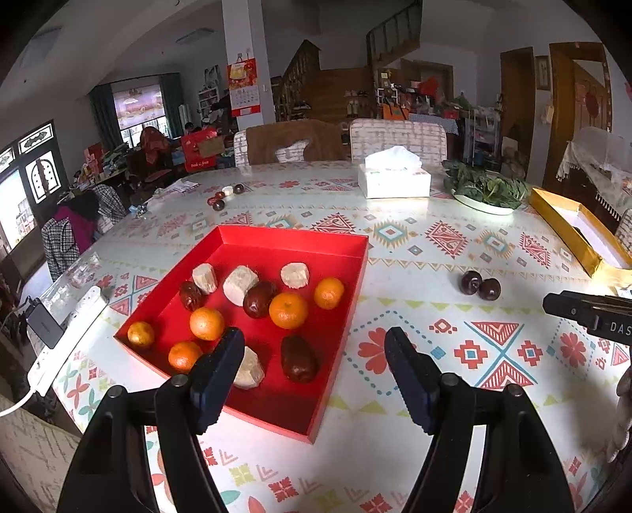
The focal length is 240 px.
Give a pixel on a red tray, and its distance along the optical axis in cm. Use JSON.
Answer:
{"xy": [300, 237], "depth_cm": 32.3}

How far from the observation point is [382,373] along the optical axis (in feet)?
0.619

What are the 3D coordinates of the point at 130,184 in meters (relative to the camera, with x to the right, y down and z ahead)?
(-2.608, -1.156, 2.559)

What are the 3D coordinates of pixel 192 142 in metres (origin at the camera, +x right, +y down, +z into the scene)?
(-1.398, -1.415, 2.268)

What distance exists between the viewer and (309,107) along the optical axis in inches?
128.00

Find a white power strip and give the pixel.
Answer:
[66, 336]

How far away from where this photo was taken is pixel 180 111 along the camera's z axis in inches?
188.73

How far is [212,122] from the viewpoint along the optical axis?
7.852ft

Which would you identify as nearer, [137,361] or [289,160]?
[137,361]

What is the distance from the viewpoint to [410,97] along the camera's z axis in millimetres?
2281

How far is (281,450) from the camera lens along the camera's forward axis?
0.470 feet

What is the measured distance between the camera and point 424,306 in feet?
0.792

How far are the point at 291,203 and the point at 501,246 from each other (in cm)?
39.9

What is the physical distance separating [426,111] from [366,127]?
2225 millimetres

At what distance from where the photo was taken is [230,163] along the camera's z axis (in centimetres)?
239.7

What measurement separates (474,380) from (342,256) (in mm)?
219

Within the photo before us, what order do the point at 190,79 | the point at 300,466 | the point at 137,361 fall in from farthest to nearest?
the point at 190,79, the point at 137,361, the point at 300,466

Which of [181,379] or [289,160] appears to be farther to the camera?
[289,160]

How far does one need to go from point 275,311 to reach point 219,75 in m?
6.854
